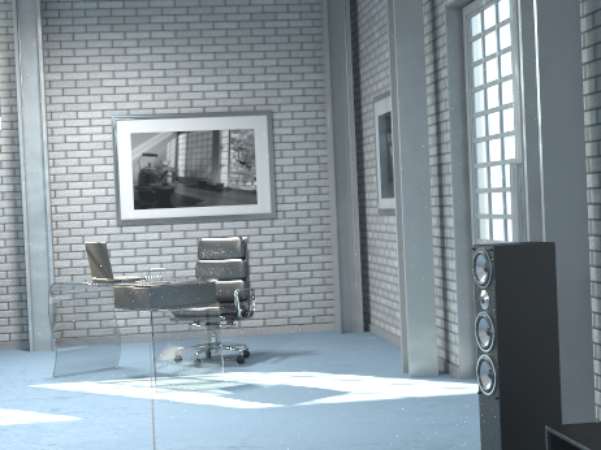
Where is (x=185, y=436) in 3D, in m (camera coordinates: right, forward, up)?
(-0.62, 6.18, -1.13)

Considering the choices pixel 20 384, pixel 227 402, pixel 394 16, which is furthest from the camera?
pixel 20 384

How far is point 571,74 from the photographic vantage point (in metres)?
5.09

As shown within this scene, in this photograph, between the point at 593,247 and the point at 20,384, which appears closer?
the point at 593,247

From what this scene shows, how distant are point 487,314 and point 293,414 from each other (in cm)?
287

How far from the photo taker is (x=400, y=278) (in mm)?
8078

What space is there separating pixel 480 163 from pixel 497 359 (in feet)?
11.8

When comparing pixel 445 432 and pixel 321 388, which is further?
pixel 321 388

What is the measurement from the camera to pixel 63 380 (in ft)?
27.7

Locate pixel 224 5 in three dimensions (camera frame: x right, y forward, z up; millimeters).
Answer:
(-712, 10792, 2049)

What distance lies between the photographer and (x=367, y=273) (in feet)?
35.5

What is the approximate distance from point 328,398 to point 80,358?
95.8 inches

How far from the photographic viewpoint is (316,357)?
9142mm

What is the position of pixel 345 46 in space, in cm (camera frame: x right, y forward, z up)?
(42, 1073, 166)

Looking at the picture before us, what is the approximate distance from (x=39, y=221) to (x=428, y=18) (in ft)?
13.8

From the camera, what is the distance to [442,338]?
8141 mm

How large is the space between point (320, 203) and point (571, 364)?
5.98 metres

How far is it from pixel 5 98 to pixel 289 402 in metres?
4.88

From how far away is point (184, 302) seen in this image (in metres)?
7.88

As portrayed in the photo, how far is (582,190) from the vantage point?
5.11 metres

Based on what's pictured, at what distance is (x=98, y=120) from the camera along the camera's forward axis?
419 inches

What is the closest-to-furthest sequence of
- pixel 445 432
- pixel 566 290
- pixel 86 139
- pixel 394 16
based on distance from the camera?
pixel 566 290 → pixel 445 432 → pixel 394 16 → pixel 86 139

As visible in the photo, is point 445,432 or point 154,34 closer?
point 445,432
